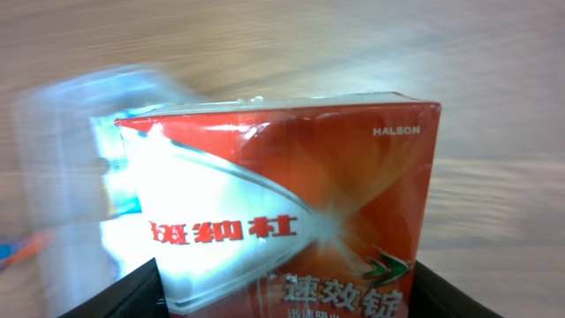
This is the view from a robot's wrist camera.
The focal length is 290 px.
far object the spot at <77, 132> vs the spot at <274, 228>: The spot at <77, 132>
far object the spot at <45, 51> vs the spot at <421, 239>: The spot at <45, 51>
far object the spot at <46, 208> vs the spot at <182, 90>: The spot at <46, 208>
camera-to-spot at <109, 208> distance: 36.6 cm
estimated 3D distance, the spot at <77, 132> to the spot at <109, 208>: 11.0 cm
